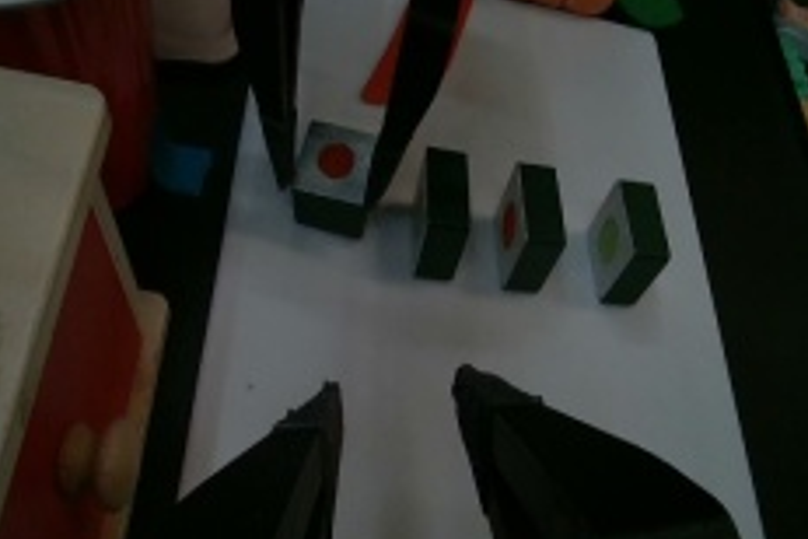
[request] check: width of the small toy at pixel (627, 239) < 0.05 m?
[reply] Yes
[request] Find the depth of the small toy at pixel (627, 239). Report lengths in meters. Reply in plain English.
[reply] The depth is 0.260 m.
